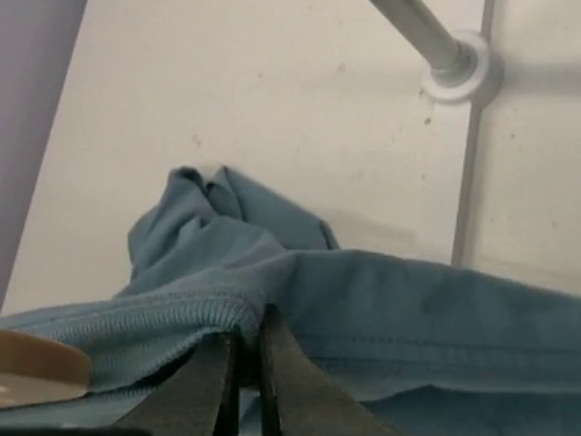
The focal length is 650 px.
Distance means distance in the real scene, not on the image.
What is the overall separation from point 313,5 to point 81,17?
1.516ft

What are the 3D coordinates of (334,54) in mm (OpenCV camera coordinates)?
(40, -151, 602)

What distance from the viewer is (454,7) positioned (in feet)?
1.689

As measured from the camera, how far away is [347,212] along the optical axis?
21.77 inches

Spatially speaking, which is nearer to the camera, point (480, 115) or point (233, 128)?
point (480, 115)

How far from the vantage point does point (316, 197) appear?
1.891ft

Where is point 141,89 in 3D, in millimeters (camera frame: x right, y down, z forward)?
(-181, -156, 773)

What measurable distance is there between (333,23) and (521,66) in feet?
0.635

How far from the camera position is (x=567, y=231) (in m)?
0.443

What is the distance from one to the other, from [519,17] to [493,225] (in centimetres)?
16.3

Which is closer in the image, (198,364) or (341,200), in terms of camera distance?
(198,364)

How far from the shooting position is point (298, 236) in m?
0.559

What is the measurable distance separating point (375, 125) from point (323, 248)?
11.5 cm

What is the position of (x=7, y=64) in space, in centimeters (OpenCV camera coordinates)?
(-39.0, -21.1, 86.7)

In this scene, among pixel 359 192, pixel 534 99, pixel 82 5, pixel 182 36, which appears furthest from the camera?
pixel 82 5

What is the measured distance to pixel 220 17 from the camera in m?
0.714

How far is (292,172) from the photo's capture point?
1.969ft

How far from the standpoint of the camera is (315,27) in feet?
2.049

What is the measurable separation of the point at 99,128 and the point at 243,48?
0.243m

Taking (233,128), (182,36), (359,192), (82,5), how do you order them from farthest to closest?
(82,5) > (182,36) > (233,128) > (359,192)

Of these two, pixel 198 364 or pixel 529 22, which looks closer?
pixel 198 364

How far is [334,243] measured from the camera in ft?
1.804

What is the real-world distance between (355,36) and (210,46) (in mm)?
193
